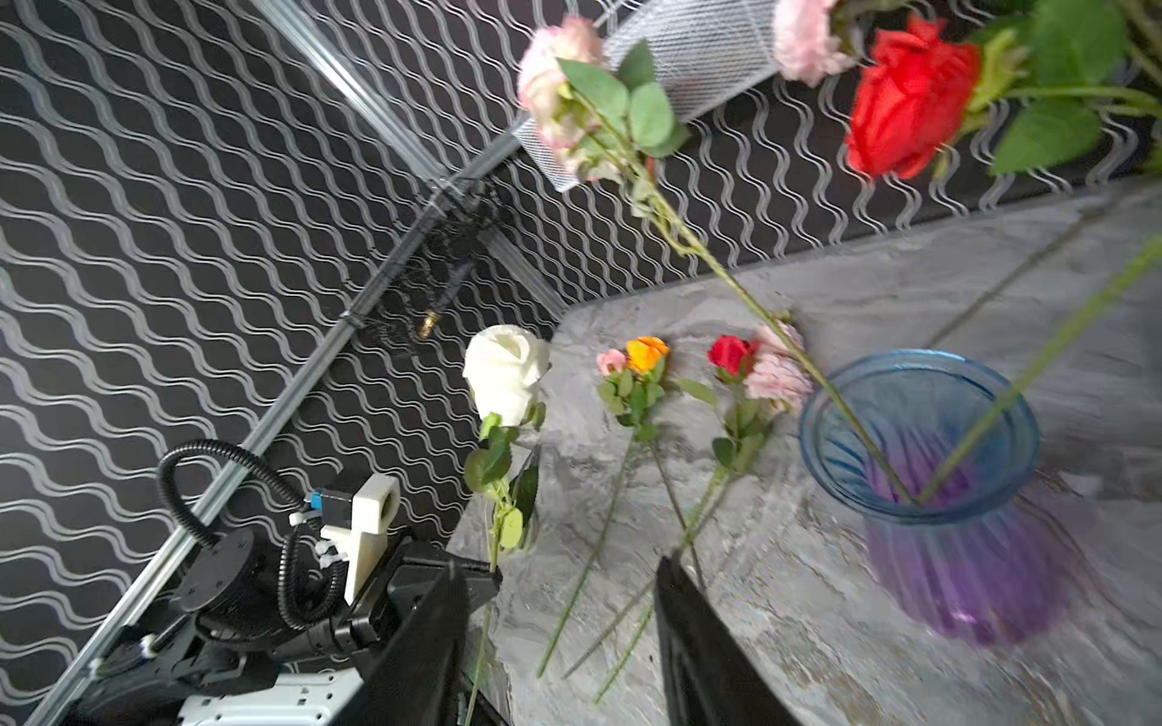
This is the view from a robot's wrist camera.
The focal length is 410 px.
Jaw opening for the white rosebud at (494, 369), in centimeters? Round it.
5 cm
At what distance from the camera does the white rosebud at (494, 369) appear, in centimeters? Round it.
27 cm
